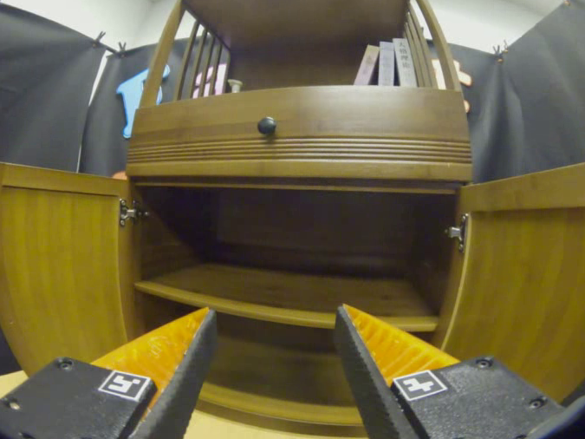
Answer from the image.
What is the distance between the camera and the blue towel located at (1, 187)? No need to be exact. I can't tell, because I don't see any blue towel.
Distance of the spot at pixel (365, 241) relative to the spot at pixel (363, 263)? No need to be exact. 6 centimeters
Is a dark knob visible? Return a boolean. True
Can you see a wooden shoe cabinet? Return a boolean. True
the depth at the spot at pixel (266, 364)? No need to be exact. 66 centimeters
